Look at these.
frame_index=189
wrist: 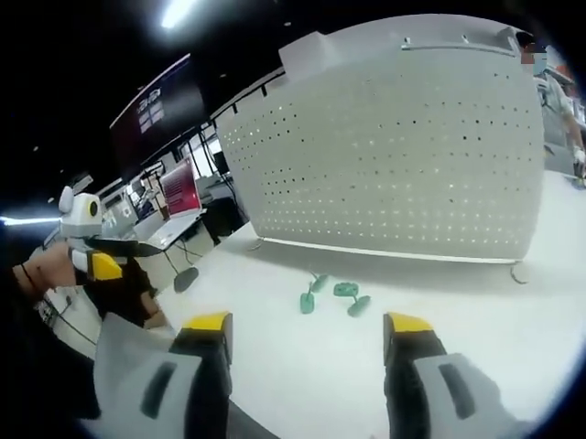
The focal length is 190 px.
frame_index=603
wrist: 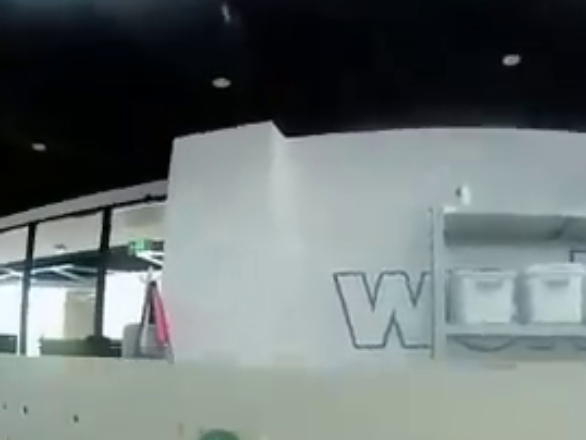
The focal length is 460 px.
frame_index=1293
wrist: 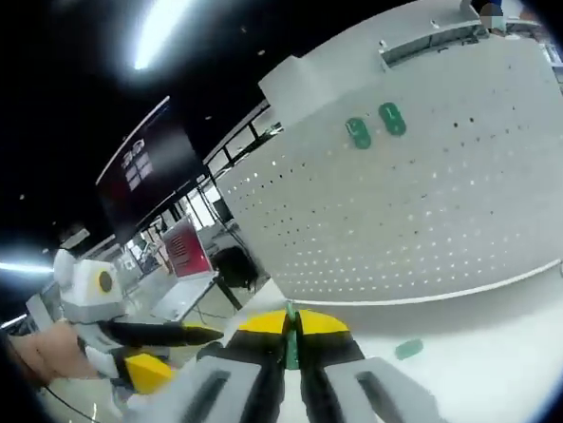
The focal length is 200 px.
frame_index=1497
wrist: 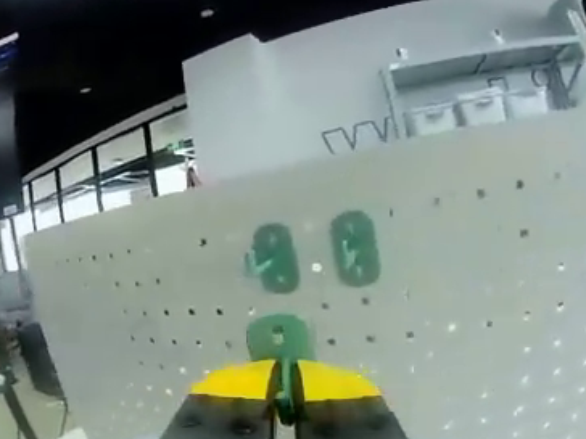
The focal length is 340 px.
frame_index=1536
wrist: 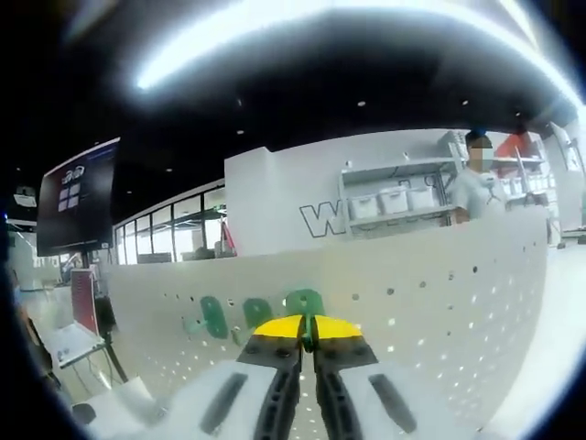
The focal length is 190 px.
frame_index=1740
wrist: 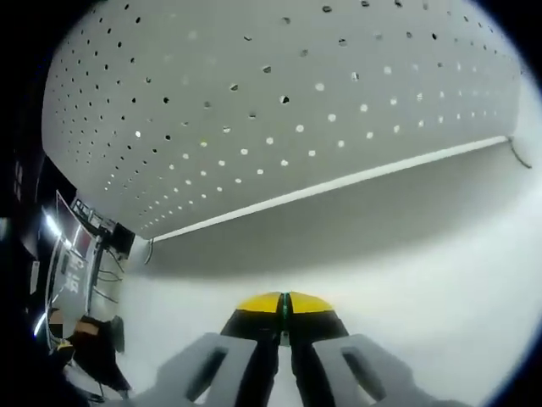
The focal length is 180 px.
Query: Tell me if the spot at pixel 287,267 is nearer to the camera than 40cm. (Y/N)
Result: Y
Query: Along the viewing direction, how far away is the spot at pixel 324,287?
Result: 12.8cm
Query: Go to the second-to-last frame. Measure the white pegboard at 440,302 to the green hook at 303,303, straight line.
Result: 10.6cm
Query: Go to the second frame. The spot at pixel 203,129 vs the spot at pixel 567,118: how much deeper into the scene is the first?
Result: 64.3cm
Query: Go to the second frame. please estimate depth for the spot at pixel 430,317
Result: 256.1cm
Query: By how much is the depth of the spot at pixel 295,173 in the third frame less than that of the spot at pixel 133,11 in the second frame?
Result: 181.3cm
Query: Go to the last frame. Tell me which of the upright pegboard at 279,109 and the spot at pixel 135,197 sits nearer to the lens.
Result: the upright pegboard at 279,109
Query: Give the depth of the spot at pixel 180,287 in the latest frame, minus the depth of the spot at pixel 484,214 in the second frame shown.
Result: -187.8cm
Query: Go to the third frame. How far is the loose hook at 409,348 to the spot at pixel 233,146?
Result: 495.1cm
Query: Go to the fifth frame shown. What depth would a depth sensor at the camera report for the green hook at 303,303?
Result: 12.6cm
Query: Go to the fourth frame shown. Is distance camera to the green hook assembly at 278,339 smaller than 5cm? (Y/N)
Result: N
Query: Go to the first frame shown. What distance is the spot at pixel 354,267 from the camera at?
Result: 38.1cm
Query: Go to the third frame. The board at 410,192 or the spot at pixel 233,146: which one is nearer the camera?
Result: the board at 410,192
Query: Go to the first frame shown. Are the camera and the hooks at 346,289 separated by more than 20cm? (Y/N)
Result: Y
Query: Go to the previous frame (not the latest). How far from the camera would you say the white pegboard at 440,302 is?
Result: 11.4cm
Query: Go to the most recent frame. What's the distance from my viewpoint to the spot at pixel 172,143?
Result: 13.0cm
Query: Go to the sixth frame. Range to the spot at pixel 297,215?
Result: 17.8cm
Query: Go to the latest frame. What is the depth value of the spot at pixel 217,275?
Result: 18.4cm
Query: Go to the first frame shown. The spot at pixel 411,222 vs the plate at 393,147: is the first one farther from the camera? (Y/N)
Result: Y
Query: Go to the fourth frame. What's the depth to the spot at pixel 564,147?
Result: 15.2cm
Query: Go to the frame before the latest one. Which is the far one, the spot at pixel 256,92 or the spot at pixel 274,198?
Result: the spot at pixel 274,198
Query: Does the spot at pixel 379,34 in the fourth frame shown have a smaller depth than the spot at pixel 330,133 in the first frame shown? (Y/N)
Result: N
